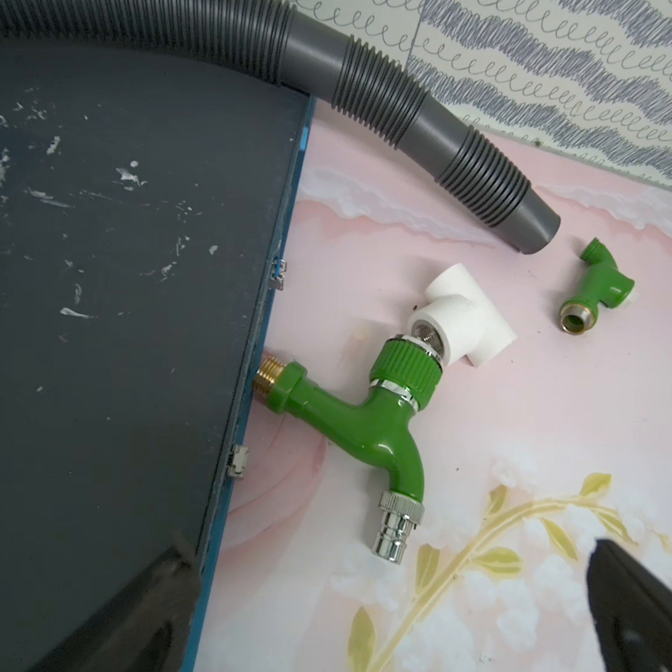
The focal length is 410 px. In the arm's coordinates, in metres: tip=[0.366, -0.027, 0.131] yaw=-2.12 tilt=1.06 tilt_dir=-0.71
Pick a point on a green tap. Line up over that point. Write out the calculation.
Green tap: pixel (366, 427)
Where the gripper would land: (320, 589)
Error right in the image ≈ 0.014 m
Error up in the image ≈ 0.069 m
Image right, in the arm's axes = (cos(yaw), sin(yaw)) = (cos(-2.12), sin(-2.12)) = (-0.522, -0.853)
Image up, in the arm's axes = (-sin(yaw), cos(yaw)) = (0.853, -0.522)
Move = error right × image right + error up × image up = 0.014 × (-0.522, -0.853) + 0.069 × (0.853, -0.522) = (0.052, -0.048) m
Target = tip + move = (0.366, -0.027) + (0.052, -0.048) = (0.418, -0.075) m
Distance to move = √(0.052² + (-0.048)²) = 0.071 m
Lined up already (within 0.02 m)? 0.071 ≥ 0.02, so no
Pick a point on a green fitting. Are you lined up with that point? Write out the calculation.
Green fitting: pixel (607, 287)
Where the gripper would land: (320, 589)
Error right in the image ≈ 0.214 m
Error up in the image ≈ 0.204 m
Image right, in the arm's axes = (cos(yaw), sin(yaw)) = (cos(-2.12), sin(-2.12)) = (-0.522, -0.853)
Image up, in the arm's axes = (-sin(yaw), cos(yaw)) = (0.853, -0.522)
Move = error right × image right + error up × image up = 0.214 × (-0.522, -0.853) + 0.204 × (0.853, -0.522) = (0.062, -0.289) m
Target = tip + move = (0.366, -0.027) + (0.062, -0.289) = (0.428, -0.316) m
Distance to move = √(0.062² + (-0.289)²) = 0.296 m
Lined up (within 0.02 m)? 0.296 ≥ 0.02, so no
